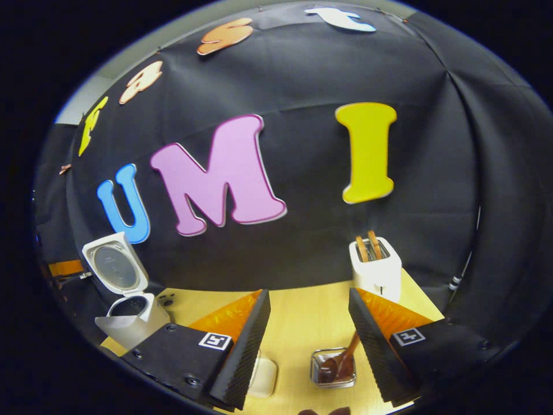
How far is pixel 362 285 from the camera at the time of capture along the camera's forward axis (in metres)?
0.371

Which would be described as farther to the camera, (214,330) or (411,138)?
(411,138)

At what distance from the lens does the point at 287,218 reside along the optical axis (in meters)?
0.495

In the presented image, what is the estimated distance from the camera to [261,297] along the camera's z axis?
0.131 meters

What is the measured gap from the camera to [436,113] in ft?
1.019

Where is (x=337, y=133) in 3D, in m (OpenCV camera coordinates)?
(0.141, -0.205, 0.394)

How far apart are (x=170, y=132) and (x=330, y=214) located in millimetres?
543

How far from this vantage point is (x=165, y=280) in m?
0.677

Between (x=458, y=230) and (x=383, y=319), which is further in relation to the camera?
(x=458, y=230)

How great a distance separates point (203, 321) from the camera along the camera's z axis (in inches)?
3.51

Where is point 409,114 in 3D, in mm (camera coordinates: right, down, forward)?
(345, -293, 338)

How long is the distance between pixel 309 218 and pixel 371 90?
43.8 centimetres

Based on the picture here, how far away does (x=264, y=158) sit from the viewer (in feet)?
1.426

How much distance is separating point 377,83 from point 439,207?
455 millimetres

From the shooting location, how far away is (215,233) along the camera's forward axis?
532mm

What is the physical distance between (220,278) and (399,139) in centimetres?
78.8

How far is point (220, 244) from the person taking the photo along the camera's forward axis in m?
0.551

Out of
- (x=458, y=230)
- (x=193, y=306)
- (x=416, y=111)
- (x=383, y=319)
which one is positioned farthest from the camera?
(x=193, y=306)

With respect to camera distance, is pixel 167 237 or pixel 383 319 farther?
pixel 167 237

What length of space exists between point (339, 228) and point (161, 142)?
2.004 ft

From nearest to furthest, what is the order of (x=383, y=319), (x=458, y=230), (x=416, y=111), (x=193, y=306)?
(x=383, y=319), (x=416, y=111), (x=458, y=230), (x=193, y=306)

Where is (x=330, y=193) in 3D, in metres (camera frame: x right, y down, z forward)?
(0.141, -0.041, 0.461)

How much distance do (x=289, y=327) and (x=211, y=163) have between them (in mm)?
546
